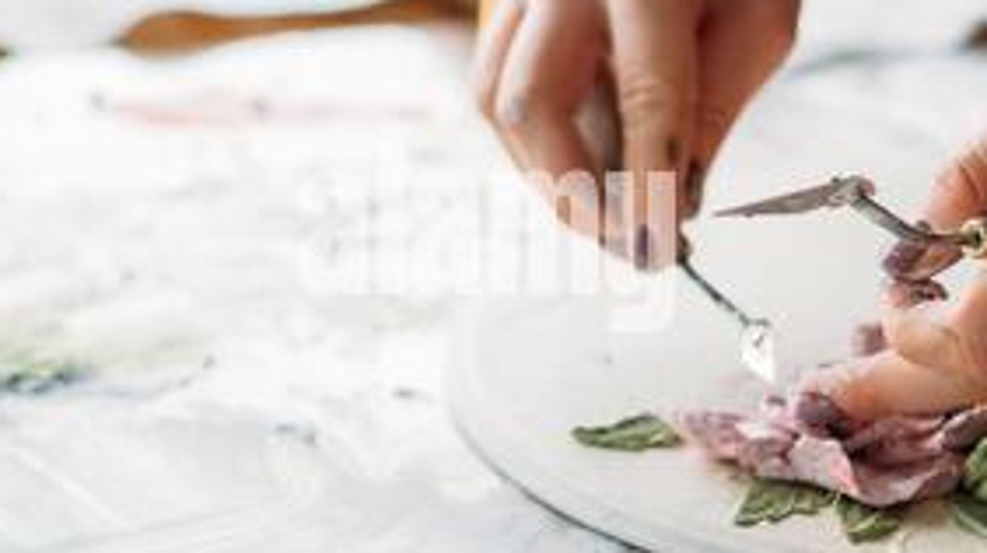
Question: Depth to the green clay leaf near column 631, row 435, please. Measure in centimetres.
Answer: 71.4cm

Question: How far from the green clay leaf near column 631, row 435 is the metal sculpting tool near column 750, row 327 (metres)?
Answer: 0.043m

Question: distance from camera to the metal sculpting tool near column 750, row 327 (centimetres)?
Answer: 73.1cm

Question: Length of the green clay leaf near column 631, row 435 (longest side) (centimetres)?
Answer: 2.4cm

